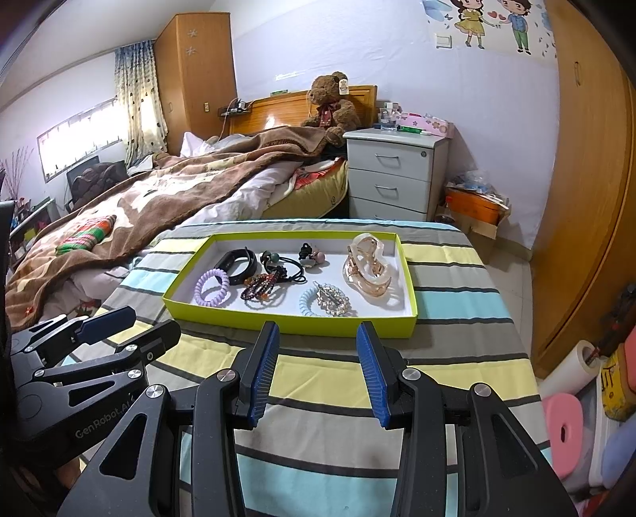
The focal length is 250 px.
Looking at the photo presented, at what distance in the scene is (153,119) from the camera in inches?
72.70

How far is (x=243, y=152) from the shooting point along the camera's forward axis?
127.2 cm

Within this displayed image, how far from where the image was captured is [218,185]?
899 millimetres

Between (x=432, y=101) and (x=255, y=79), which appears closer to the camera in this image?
(x=432, y=101)

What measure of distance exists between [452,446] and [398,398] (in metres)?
0.14

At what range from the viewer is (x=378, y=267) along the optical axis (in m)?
0.27

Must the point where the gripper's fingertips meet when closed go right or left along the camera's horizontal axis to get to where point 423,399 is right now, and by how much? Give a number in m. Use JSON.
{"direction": "right", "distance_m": 0.032}

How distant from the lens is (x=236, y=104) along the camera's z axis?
173.6 centimetres

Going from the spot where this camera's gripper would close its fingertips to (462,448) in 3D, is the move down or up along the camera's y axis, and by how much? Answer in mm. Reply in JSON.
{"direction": "down", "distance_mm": 19}

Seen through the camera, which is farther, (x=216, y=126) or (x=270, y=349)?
(x=216, y=126)

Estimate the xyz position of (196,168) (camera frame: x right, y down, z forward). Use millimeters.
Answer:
(-697, -573, 1216)

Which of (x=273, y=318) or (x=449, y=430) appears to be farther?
(x=273, y=318)

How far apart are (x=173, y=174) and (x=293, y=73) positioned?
3.783 ft

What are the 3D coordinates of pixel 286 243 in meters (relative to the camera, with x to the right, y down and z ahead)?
(-0.044, -0.035, 0.352)

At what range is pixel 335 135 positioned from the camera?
1.02 m

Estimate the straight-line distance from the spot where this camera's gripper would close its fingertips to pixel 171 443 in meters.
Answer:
0.09

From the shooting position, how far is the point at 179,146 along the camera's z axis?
1.95 meters

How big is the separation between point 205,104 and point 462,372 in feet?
8.00

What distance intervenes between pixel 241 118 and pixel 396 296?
2.21 m

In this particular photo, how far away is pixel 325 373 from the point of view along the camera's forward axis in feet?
0.67

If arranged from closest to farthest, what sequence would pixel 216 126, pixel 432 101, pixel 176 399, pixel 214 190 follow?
pixel 176 399, pixel 214 190, pixel 432 101, pixel 216 126

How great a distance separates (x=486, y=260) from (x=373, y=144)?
814mm

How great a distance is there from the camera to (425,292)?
273 mm

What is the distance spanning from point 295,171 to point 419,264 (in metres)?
0.82

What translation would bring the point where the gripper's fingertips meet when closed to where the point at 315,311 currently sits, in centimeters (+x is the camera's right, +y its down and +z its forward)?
(-0.3, 1.1, 13.3)

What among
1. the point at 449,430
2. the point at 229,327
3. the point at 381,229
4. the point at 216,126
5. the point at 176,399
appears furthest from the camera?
the point at 216,126

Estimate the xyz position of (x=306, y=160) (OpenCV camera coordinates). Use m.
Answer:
(-0.046, -0.485, 1.036)
